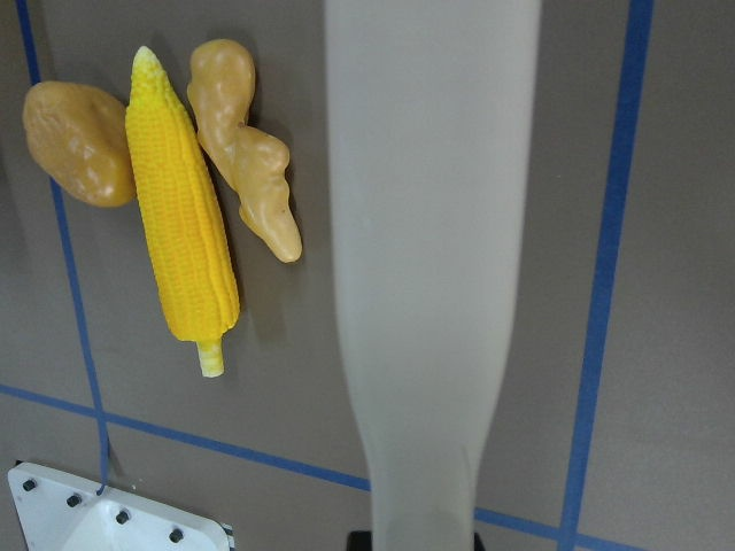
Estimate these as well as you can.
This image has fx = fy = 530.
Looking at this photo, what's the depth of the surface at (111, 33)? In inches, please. roughly 13.6 in
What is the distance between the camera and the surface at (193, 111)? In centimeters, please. roughly 33.3 cm
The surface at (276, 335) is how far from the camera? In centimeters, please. roughly 37.3 cm
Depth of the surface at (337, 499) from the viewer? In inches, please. roughly 15.7 in
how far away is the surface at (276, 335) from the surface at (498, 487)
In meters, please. roughly 0.179 m
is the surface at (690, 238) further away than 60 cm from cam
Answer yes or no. no
